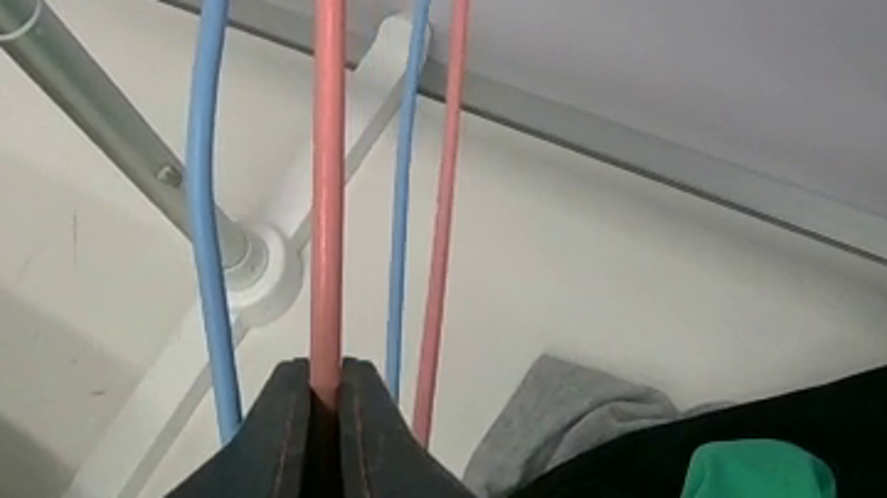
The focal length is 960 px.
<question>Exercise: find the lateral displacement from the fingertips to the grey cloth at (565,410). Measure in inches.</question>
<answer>Approximately 4.6 inches right.</answer>
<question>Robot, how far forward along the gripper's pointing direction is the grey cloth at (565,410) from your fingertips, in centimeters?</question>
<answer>The grey cloth at (565,410): 17.3 centimeters.</answer>
